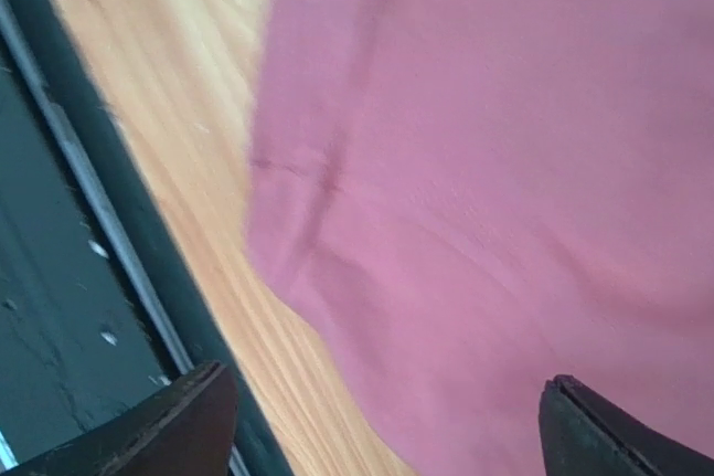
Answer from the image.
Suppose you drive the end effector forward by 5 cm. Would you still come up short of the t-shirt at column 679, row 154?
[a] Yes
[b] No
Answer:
a
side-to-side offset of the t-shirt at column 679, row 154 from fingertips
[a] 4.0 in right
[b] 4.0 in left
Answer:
a
